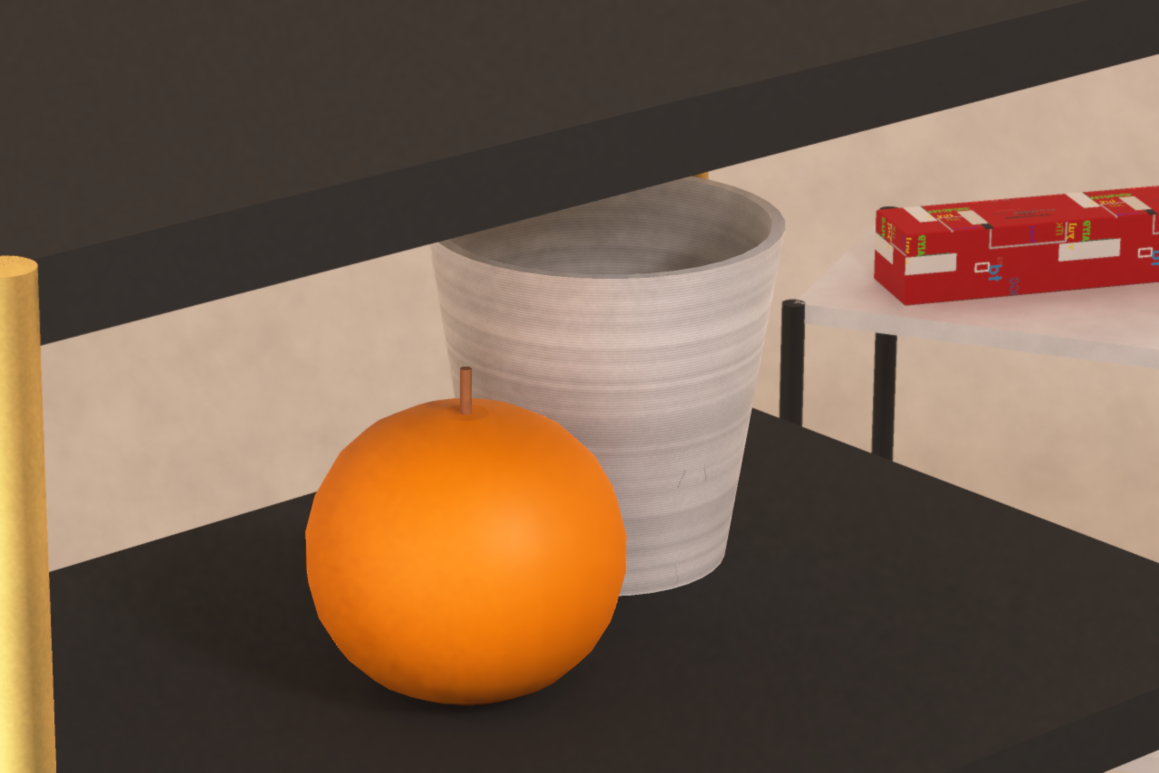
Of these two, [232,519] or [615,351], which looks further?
[232,519]

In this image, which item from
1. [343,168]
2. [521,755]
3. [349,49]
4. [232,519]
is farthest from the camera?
[232,519]

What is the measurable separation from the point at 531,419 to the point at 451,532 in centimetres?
3.8

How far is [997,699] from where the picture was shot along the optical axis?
95.4cm

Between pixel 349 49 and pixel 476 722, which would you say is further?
pixel 476 722

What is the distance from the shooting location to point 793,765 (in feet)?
3.022

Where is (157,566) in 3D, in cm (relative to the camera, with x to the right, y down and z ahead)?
(-9.9, 4.2, 102.2)

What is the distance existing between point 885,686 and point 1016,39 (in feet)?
0.535

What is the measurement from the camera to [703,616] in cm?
99.6

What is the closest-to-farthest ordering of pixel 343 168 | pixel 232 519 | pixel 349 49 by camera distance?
pixel 343 168 → pixel 349 49 → pixel 232 519

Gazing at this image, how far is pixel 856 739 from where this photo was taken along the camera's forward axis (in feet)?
3.064

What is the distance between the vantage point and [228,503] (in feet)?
12.101

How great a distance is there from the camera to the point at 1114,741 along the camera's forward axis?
0.955 metres

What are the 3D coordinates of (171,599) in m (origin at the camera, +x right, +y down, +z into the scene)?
(-0.094, 0.049, 1.003)

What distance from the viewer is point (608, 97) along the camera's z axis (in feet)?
2.673

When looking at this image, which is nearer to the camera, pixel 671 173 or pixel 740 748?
pixel 671 173

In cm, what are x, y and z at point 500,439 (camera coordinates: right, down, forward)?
(-1.7, 1.1, 92.6)

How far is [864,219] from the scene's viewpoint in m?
3.396

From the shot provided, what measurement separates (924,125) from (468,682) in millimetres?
2459

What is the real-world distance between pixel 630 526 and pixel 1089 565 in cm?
11.3

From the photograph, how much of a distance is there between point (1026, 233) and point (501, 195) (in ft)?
5.264

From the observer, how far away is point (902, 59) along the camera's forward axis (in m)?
0.851

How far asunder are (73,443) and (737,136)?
2937 mm
